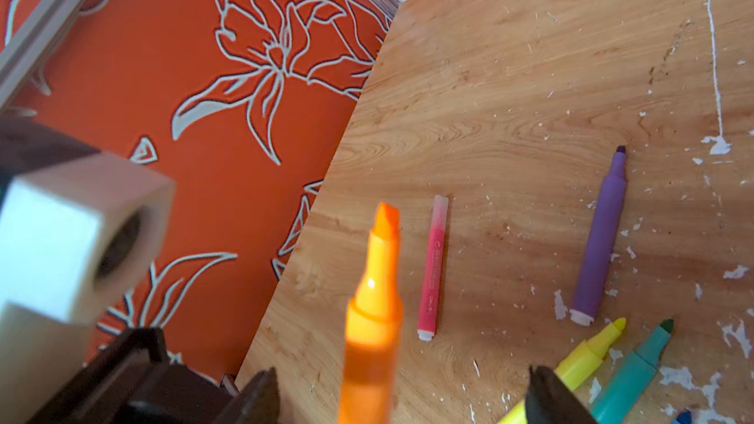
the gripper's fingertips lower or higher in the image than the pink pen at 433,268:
lower
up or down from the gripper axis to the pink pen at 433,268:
down
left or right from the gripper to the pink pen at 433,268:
right
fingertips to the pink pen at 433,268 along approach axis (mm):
229
